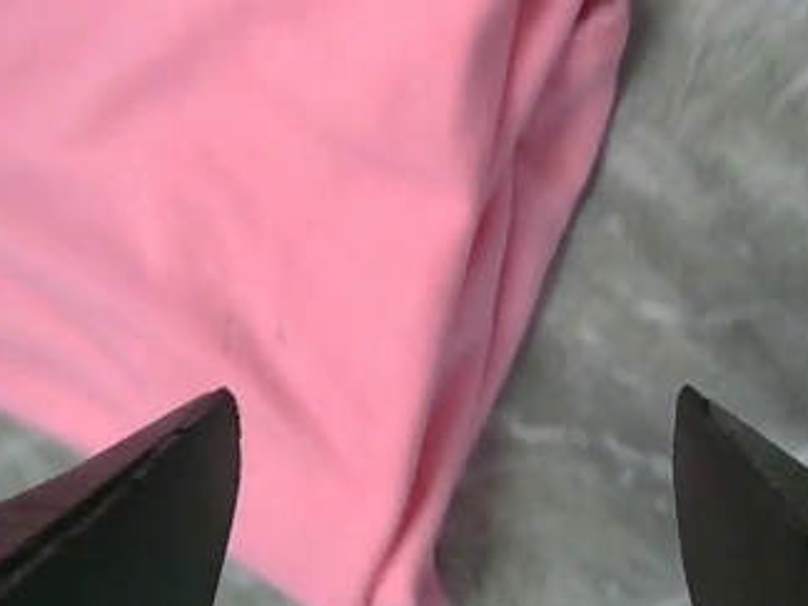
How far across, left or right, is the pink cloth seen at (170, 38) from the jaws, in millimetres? 62 millimetres to the left
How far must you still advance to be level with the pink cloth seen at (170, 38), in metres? 0.092 metres
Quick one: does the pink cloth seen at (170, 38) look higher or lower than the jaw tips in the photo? higher
